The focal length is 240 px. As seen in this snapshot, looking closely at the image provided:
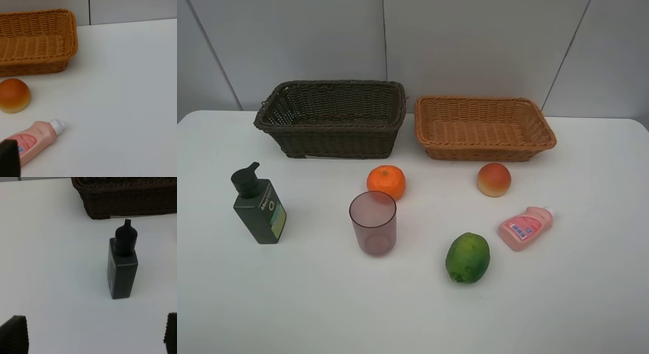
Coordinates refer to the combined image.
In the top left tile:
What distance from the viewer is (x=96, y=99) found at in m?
0.49

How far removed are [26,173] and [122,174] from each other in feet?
0.50

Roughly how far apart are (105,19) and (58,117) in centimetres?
33.0

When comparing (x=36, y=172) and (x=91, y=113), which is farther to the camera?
(x=91, y=113)

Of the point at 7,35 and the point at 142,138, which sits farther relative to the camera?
the point at 7,35

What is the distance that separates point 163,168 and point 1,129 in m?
0.29

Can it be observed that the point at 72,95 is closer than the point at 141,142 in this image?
No

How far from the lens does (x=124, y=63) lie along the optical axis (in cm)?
55.7

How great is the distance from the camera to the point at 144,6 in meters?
0.63

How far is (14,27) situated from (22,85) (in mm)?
213

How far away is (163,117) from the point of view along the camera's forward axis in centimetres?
44.8

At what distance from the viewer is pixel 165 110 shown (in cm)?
45.8

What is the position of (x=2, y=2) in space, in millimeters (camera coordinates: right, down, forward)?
(-211, -212, 599)

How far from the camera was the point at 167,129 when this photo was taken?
0.43m

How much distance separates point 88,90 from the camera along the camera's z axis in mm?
505

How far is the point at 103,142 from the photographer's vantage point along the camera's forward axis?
0.42 m

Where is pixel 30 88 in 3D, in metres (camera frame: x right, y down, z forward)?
(-0.126, 0.000, 0.519)
